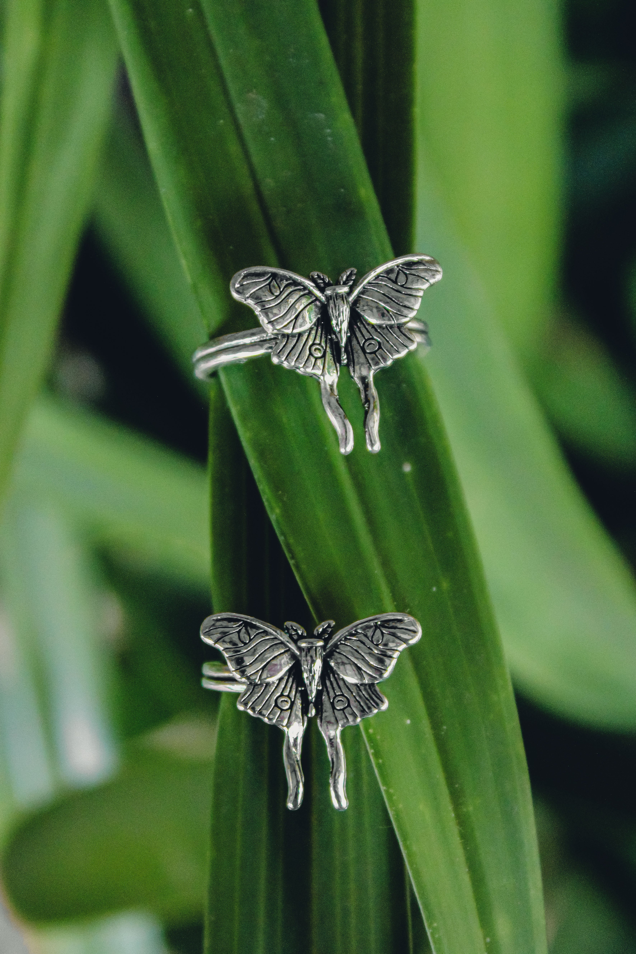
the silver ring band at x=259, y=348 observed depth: 8.7 cm
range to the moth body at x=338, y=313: 8.9 cm
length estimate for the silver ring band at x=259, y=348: 2.2 cm
